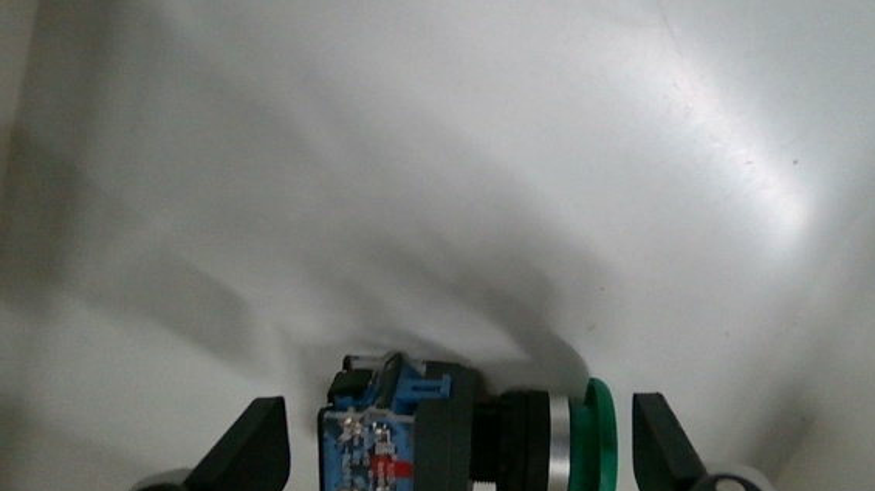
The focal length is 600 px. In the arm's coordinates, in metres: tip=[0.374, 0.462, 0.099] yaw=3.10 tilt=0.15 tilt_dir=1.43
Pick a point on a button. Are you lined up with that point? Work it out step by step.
Button: at (466, 457)
Going straight down, the gripper lands at: (459, 406)
Offset right in the picture ~ 0.002 m
Offset up in the picture ~ -0.007 m
Picture right, in the arm's axes = (cos(yaw), sin(yaw)) = (cos(3.10), sin(3.10)) = (-0.999, 0.042)
Picture up, in the arm's axes = (-sin(yaw), cos(yaw)) = (-0.042, -0.999)
Move = offset right * picture right + offset up * picture up = 0.002 * (-0.999, 0.042) + (-0.007) * (-0.042, -0.999) = (-0.002, 0.007) m
New position = tip + move = (0.374, 0.462) + (-0.002, 0.007) = (0.372, 0.469) m
Length of the move = sqrt((-0.002)**2 + 0.007**2) = 0.007 m
Lined up (within 0.02 m)? 0.007 < 0.02, so yes
